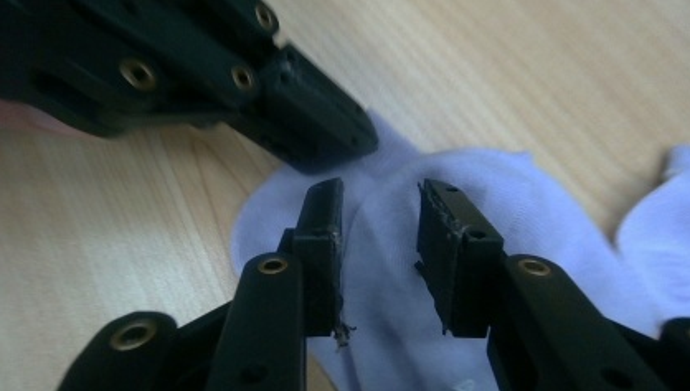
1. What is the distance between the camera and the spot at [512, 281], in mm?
The spot at [512, 281] sits about 62 mm away.
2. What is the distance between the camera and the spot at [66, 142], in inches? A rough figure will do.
Looks like 5 in.
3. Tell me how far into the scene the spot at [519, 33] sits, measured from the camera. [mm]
Depth: 155 mm.
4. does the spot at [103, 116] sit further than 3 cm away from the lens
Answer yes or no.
yes
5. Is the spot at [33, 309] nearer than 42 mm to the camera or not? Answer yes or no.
no
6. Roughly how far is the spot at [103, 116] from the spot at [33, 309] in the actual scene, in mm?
Around 78 mm.
